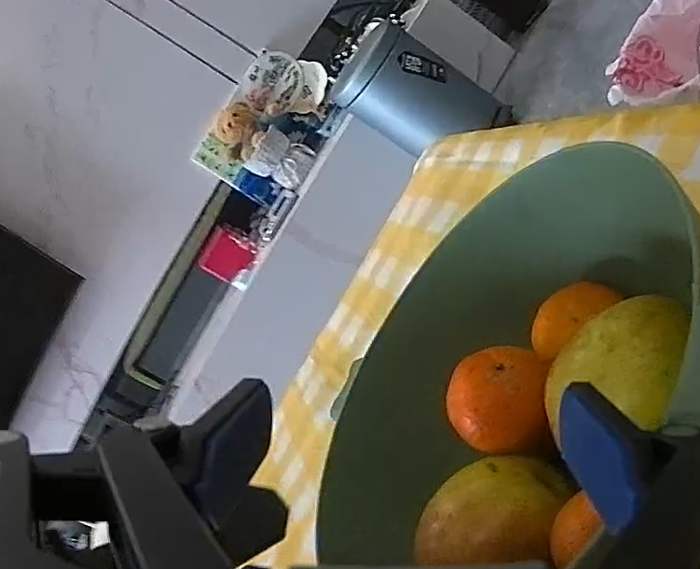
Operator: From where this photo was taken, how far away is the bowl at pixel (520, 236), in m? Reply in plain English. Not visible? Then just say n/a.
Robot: The depth is 0.30 metres.
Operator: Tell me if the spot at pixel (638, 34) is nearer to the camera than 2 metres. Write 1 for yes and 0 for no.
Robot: 1
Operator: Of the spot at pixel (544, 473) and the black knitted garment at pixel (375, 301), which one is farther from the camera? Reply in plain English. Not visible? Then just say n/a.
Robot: n/a
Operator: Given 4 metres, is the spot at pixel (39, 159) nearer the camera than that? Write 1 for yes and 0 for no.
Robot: 1
